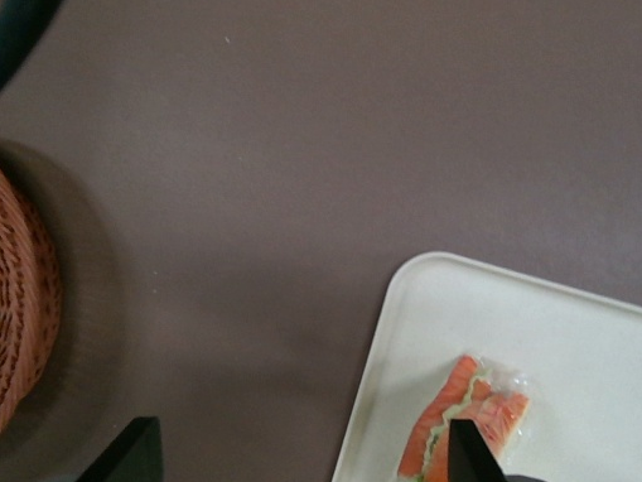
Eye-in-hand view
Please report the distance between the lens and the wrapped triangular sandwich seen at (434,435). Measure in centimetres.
25.2 centimeters
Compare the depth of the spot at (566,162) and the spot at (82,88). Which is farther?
the spot at (82,88)
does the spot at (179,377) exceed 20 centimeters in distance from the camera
yes
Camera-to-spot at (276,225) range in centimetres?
35.7 centimeters
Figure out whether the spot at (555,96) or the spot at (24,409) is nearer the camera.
the spot at (555,96)
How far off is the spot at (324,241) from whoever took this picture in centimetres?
34.7 centimeters
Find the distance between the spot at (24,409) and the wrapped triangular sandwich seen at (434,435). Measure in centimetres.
34.3 centimeters
